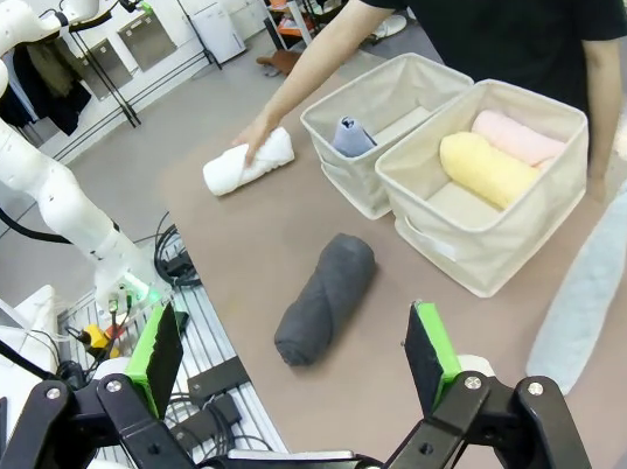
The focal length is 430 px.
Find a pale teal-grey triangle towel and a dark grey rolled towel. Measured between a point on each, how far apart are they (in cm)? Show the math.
Pale teal-grey triangle towel: at (586, 282), depth ≈ 37.6 cm
Dark grey rolled towel: at (325, 298), depth ≈ 57.8 cm
Difference across the image ≈ 27.8 cm
Depth difference = 57.8 - 37.6 = 20.2 cm
Distance = sqrt(difference across the image^2 + depth difference^2) = sqrt(27.8^2 + 20.2^2) = 34.4 cm
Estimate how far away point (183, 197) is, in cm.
104.6
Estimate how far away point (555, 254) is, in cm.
53.4
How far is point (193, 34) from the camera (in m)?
4.150
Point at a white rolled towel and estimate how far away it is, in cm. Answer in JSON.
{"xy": [225, 174], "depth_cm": 93.6}
